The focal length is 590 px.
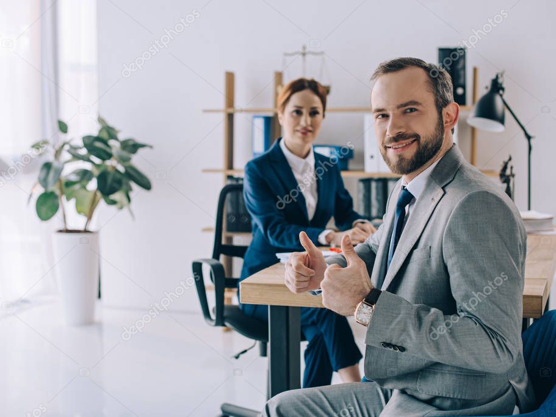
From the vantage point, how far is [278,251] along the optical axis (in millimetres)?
2482

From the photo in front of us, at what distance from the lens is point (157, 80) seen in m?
4.38

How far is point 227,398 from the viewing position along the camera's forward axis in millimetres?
2850

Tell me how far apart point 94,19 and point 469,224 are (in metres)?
4.39

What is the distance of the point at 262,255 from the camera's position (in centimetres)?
245

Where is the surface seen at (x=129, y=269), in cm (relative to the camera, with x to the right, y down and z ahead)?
(-115, 47, 457)

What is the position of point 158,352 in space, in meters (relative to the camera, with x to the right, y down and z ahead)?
(-0.71, 0.86, 3.53)

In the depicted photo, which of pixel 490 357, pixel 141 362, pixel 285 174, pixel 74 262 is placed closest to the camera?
pixel 490 357

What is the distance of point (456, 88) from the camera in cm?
362

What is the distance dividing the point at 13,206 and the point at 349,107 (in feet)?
8.48

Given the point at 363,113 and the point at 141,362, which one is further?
the point at 363,113

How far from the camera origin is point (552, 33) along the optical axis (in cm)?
374

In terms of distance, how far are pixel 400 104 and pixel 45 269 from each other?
4.12 m

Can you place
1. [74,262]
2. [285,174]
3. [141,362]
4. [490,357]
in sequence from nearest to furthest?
[490,357] → [285,174] → [141,362] → [74,262]

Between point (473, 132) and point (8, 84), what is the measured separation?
3.29m

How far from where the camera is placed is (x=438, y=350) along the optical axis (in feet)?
3.35

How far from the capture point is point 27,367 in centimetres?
328

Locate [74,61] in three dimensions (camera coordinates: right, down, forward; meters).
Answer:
(-1.64, -1.18, 4.77)

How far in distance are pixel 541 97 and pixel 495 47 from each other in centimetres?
44

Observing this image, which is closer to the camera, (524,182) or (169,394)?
(169,394)

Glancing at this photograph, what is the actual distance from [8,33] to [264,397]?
3.19 meters

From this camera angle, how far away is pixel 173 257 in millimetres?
4455
